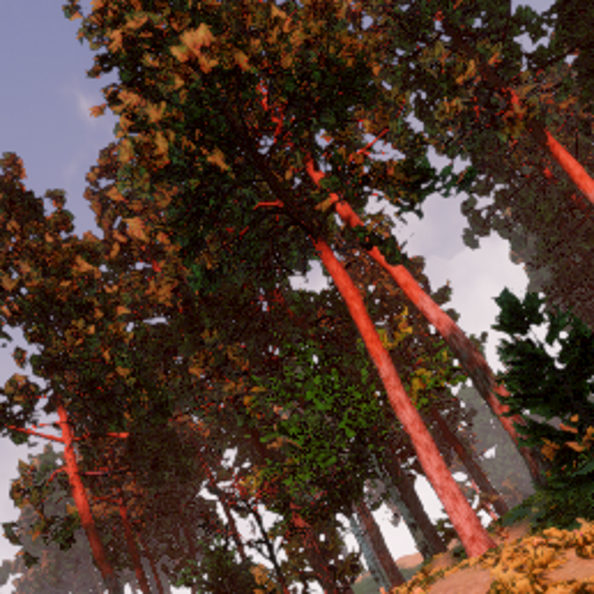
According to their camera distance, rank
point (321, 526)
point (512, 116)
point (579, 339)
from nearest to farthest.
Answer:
point (579, 339) → point (512, 116) → point (321, 526)

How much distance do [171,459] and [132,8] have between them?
31609 mm

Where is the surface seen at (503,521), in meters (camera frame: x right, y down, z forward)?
(6.76, 7.71, 25.28)

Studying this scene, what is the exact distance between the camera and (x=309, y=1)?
3798cm

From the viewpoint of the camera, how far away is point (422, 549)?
2990cm

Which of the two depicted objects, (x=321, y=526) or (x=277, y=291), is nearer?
(x=277, y=291)

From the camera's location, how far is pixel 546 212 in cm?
6617

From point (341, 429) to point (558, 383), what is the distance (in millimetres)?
16099

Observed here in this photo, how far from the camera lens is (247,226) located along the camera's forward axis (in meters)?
22.2

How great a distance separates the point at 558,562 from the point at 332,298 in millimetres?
31980

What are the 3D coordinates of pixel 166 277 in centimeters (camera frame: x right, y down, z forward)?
(-783, -95, 4278)

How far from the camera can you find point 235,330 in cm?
4689

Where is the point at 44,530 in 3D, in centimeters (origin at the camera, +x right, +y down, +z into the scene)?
(-1168, 1079, 3151)

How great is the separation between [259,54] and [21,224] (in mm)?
22604

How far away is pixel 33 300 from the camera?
3459cm

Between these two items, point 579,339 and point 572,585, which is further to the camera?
point 579,339

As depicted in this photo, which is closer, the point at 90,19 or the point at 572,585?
the point at 572,585

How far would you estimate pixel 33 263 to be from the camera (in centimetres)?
3606

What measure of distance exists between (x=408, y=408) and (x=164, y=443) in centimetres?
3379

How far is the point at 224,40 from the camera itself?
23.1 meters

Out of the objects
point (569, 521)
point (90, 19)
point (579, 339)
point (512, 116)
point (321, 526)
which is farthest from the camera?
point (321, 526)

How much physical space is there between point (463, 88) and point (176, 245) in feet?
86.8

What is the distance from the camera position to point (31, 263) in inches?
1421
